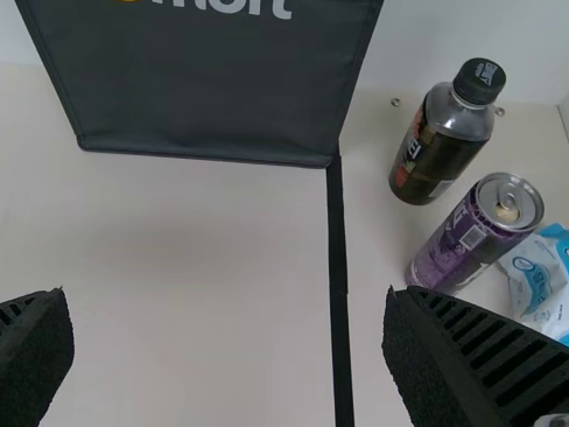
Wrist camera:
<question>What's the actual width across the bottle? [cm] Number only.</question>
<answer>6.8</answer>
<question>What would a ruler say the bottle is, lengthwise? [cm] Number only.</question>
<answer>16.2</answer>
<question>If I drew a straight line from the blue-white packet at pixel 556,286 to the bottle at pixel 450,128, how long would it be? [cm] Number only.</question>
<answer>17.9</answer>
